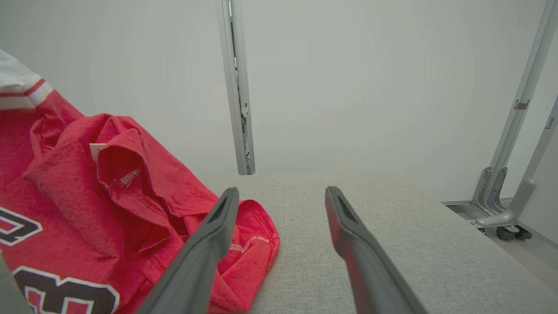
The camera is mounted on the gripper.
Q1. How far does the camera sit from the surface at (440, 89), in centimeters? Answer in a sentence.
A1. The surface at (440, 89) appears at a camera distance of 73.6 centimeters.

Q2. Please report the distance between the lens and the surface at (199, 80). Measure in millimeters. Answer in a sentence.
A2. Seen from the camera, the surface at (199, 80) lies at a depth of 699 millimeters.

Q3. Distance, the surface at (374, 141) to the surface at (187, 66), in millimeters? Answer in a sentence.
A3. The distance from the surface at (374, 141) to the surface at (187, 66) is 702 millimeters.

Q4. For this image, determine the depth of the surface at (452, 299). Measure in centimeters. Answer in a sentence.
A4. From the viewpoint of this photo, the surface at (452, 299) is 22.1 centimeters away.

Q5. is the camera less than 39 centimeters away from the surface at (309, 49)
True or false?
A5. False.

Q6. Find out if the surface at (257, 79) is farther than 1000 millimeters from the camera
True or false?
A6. False.

